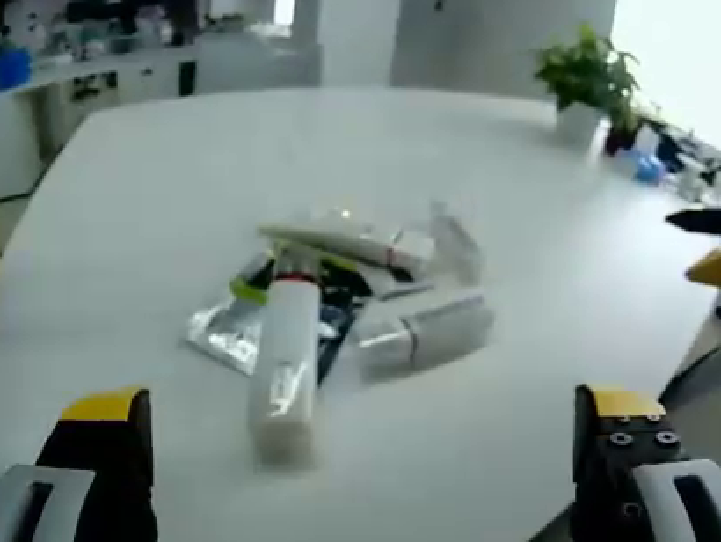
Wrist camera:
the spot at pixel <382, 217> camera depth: 17.8 inches
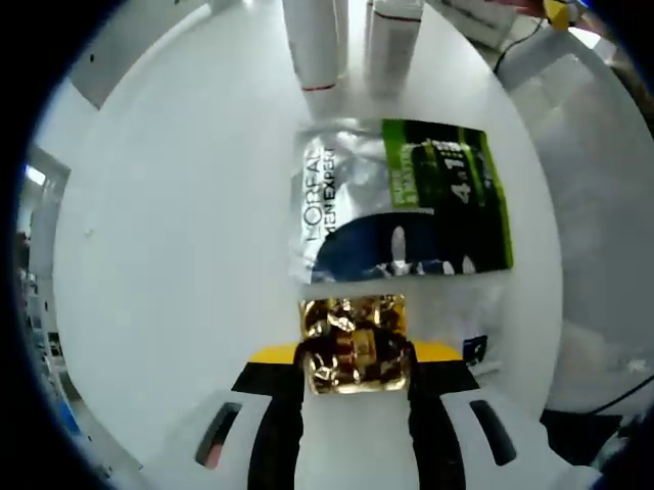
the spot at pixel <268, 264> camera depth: 5.1 inches
